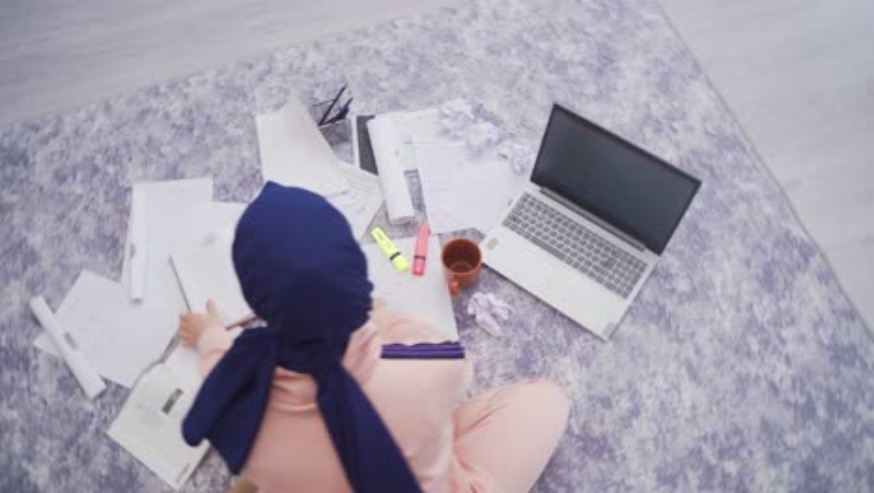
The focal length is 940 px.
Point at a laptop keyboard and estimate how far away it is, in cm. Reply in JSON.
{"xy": [576, 245], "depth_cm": 200.9}
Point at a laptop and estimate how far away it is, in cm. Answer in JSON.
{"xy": [589, 223], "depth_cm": 202.6}
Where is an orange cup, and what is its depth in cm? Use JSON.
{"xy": [460, 264], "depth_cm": 198.4}
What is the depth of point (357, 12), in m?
2.524
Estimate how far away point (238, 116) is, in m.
2.253
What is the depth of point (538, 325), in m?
1.995
